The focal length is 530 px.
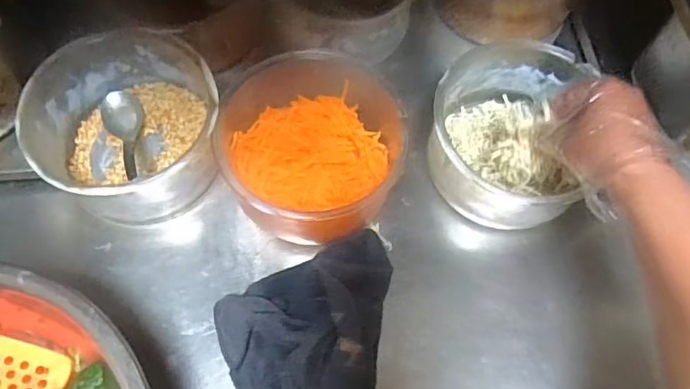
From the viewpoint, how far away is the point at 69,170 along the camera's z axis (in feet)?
1.762

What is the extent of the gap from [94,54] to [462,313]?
443mm

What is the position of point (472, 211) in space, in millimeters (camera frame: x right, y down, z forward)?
(128, 18, 542)

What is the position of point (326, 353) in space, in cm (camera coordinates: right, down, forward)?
(-1.6, 13.8, 45.7)

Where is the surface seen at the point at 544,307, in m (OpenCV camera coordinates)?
(0.195, 0.111, 0.527)

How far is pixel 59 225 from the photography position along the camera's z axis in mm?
535

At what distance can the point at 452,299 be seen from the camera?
524mm

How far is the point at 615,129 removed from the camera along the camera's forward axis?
404 mm

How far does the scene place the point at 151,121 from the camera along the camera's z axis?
0.571 metres

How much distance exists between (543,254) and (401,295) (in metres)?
0.157

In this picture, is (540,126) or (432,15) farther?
(432,15)

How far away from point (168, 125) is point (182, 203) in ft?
0.318

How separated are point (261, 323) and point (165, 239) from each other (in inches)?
5.71

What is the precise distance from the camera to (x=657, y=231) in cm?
36.5

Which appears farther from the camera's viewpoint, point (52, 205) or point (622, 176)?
point (52, 205)

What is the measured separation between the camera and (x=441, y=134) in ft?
1.621

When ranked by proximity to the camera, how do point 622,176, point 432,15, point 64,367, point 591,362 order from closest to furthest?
point 622,176, point 64,367, point 591,362, point 432,15

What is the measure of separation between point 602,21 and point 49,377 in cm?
70.1

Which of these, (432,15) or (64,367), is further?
(432,15)

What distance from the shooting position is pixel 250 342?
1.511 feet

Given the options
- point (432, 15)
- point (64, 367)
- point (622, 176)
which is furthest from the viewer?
point (432, 15)

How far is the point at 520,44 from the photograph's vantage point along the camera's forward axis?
54.9cm

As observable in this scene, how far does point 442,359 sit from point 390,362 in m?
0.049
